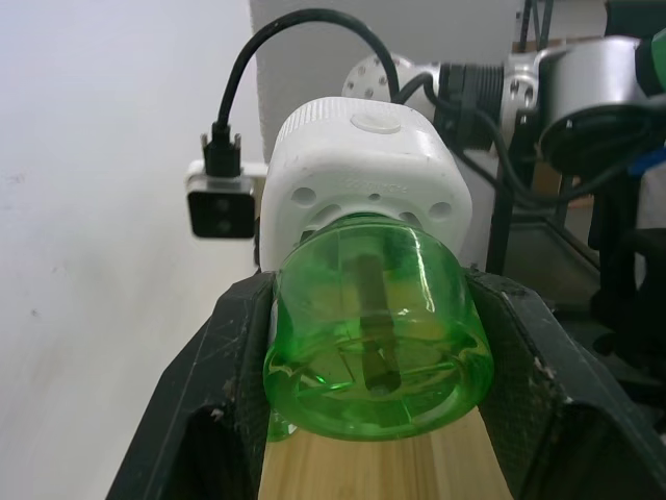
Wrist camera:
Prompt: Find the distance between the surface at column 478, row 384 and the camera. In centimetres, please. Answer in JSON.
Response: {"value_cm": 7.6}

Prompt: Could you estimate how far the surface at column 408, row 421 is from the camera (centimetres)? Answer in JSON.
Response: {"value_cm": 8.1}

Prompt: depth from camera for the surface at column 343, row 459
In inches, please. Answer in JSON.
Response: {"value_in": 13.6}

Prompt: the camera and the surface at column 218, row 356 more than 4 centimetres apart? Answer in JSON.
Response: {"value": true}

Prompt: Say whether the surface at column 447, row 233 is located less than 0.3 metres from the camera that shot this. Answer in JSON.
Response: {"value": true}

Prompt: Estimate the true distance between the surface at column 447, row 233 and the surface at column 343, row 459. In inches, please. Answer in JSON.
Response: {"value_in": 11.8}

